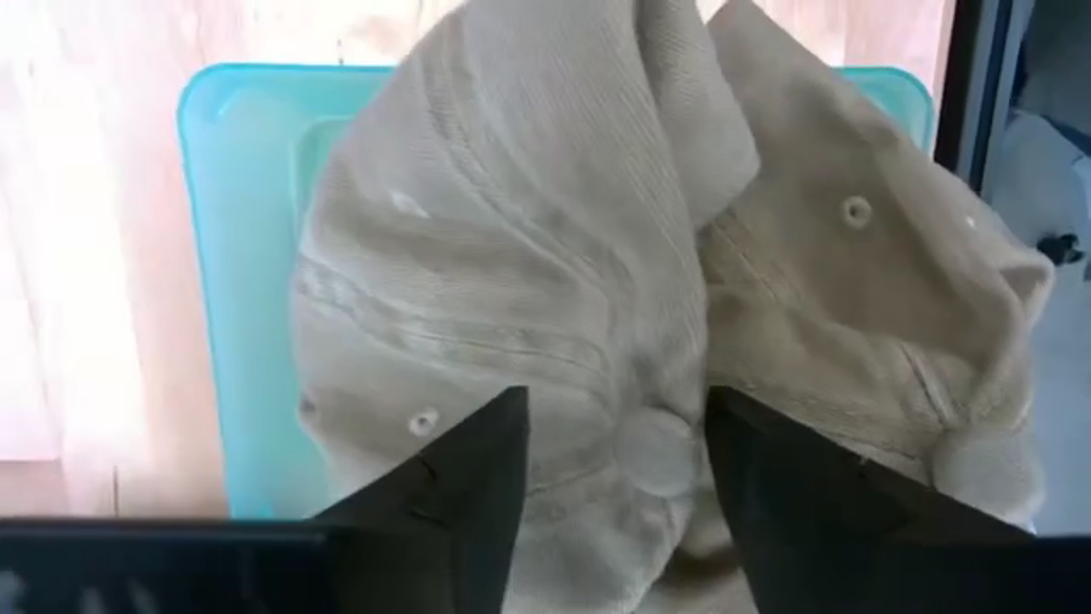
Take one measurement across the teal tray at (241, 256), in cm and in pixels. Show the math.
Actual span ≈ 19.0 cm
Edges: (226, 495), (288, 65)
Span in pixels = √((288 - 226)² + (495 - 65)²) = 434 px
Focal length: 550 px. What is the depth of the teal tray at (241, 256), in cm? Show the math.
Distance = focal length × actual span / span in pixels = 550 × 19.0 / 434 = 24.1 cm
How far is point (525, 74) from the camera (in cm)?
10.3
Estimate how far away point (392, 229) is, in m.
0.121
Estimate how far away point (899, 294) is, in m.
0.123
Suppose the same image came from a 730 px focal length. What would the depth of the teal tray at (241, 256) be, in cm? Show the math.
Distance = focal length × actual span / span in pixels = 730 × 19.0 / 434 = 32.0 cm
